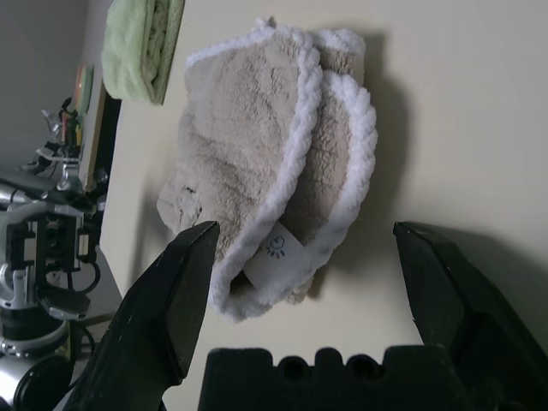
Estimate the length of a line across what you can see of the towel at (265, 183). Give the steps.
Real size ~ 12.9 cm
Endpoints: (237, 319), (298, 29)
Size in pixels = sqrt((298 - 237)**2 + (319 - 29)**2) = 296 px
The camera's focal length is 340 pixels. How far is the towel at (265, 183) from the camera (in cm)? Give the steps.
Depth = focal length * real size / size in pixels = 340 * 12.9 / 296 = 14.8 cm
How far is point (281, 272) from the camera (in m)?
0.140
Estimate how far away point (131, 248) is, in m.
0.478
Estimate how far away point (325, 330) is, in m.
0.159
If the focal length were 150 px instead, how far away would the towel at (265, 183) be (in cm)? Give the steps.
Depth = focal length * real size / size in pixels = 150 * 12.9 / 296 = 6.5 cm
